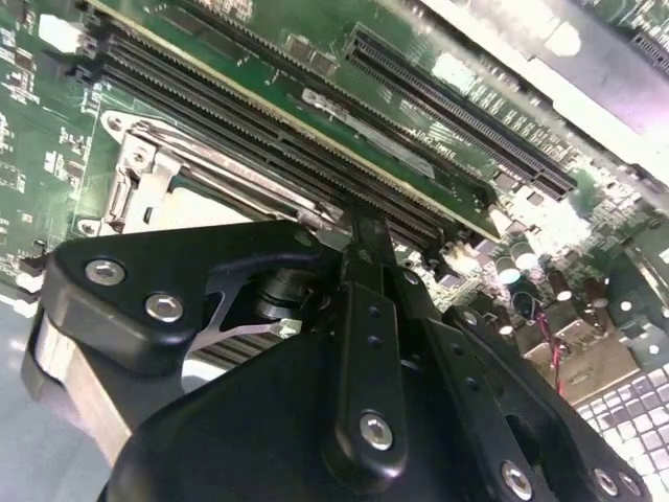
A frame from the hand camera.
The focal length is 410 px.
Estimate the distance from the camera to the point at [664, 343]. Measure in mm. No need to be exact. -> 152 mm
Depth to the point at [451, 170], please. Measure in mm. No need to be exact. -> 146 mm
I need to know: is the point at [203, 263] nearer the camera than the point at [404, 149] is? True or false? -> true
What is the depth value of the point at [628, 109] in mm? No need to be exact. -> 65 mm
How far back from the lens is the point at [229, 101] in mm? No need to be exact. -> 140 mm
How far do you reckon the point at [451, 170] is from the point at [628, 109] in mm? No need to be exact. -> 82 mm
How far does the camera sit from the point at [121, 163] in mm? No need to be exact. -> 155 mm
